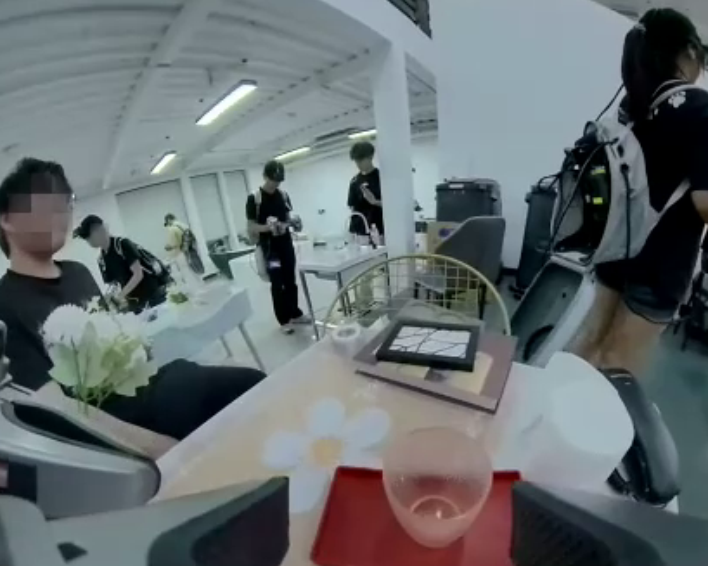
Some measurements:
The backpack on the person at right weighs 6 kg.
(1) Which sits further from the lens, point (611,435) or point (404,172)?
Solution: point (404,172)
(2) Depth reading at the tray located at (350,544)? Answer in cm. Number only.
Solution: 16
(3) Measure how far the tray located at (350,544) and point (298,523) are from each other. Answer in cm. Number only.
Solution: 6
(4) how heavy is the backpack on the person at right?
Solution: The backpack weighs 6 kg.
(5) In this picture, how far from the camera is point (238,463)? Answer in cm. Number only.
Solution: 28
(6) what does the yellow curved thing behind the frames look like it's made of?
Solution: metal wire
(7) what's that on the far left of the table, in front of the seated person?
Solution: a bunch of white flowers
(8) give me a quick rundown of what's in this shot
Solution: A gripper's view of a table with a clear cup on a red tray, picture frames and white flowers, with several people in dark clothes around a bright white room.
